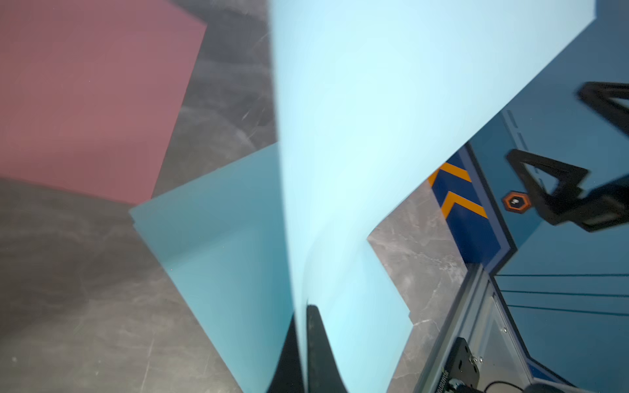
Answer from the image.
Query: Depth order question: does the spot at pixel <481, 324> come after the spot at pixel <102, 314> going away from the camera? Yes or no?
Result: yes
Query: Find the depth of the spot at pixel <99, 230>. [centimeters]
Result: 16.2
Query: Give me the direct distance from the spot at pixel <118, 143> to the spot at pixel <99, 230>. [centimeters]
Result: 6.8
Query: Please tell me the depth of the spot at pixel <61, 41> as seen from the camera. [centimeters]
Result: 18.0
